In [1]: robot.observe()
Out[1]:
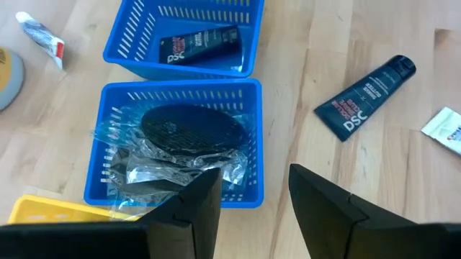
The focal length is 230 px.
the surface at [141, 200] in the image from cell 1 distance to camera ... 18cm.
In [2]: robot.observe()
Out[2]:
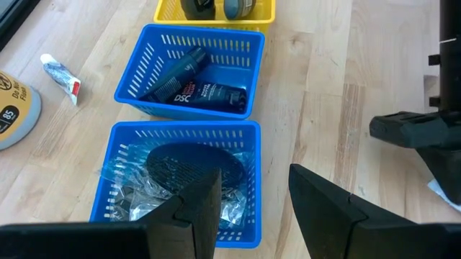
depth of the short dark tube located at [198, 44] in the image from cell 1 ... 27cm.
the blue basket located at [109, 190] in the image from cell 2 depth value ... 22cm.
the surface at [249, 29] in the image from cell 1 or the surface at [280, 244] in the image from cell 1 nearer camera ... The surface at [280, 244] in the image from cell 1.
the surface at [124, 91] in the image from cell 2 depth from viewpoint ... 26cm.
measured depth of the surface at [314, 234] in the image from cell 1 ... 8cm.
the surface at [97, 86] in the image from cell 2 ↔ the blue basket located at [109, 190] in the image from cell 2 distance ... 18cm.
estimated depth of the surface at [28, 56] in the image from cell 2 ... 37cm.
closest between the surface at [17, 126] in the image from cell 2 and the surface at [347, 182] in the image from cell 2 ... The surface at [347, 182] in the image from cell 2.
